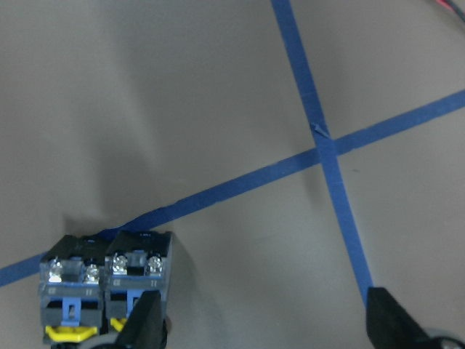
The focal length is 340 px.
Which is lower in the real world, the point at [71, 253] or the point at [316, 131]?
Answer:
The point at [316, 131]
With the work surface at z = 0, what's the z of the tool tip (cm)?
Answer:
4.6 cm
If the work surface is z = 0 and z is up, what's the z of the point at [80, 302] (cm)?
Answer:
3.8 cm
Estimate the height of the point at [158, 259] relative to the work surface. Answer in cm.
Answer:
3.4 cm
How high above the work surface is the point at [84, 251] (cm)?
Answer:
2.4 cm
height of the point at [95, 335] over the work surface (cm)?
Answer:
3.8 cm
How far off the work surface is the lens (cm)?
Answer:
19.1 cm
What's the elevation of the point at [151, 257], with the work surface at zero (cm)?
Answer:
3.4 cm
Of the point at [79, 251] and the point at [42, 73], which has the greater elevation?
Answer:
The point at [79, 251]
